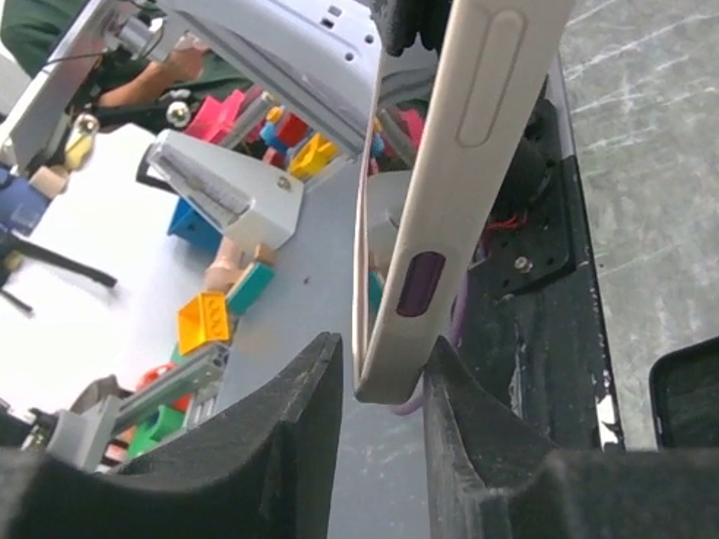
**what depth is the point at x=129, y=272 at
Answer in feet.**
The point at x=129, y=272 sits about 9.1 ft away.

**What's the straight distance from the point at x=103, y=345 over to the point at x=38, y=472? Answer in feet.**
Around 8.9 ft, point to point.

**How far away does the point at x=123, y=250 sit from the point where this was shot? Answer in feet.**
Close to 9.2 ft.

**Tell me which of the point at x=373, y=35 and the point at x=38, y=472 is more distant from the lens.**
The point at x=373, y=35, it's more distant.

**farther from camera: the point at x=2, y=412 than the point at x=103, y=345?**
no

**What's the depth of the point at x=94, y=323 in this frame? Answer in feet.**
The camera is 8.4 ft from the point at x=94, y=323.

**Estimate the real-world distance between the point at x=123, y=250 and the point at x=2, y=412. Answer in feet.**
Estimated: 6.5 ft.

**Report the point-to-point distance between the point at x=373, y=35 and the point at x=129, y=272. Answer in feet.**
Roughly 8.3 ft.

